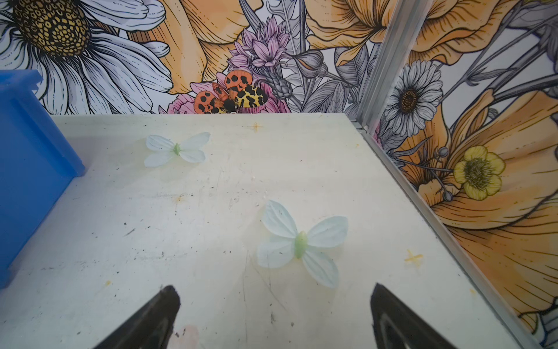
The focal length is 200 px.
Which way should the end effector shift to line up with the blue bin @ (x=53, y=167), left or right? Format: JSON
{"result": "left"}
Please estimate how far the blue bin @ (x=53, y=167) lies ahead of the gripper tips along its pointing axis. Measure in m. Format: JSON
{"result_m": 0.155}
